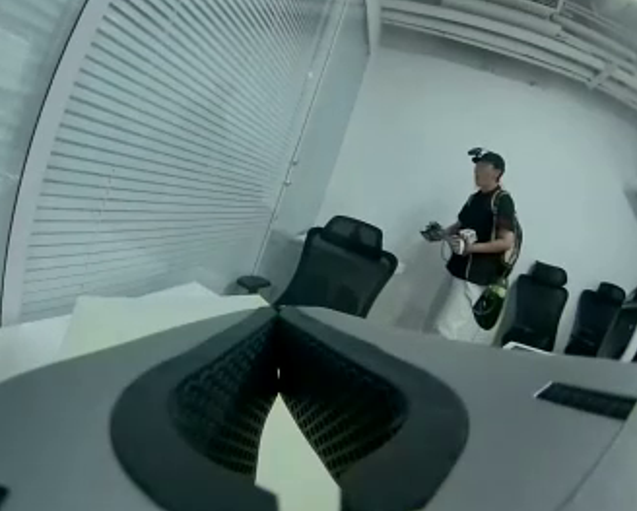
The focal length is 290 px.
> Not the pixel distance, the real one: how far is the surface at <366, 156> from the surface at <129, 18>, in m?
Around 2.068 meters.
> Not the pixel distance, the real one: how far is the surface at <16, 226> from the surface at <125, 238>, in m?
Around 0.235 meters.
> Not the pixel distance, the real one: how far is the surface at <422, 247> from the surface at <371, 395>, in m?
Around 2.353 meters.
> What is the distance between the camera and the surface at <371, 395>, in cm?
It's about 8.5 centimeters away.
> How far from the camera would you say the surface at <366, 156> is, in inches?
Somewhere near 86.6 inches.
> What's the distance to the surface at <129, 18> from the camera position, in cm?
The camera is 28.5 centimeters from the surface at <129, 18>.
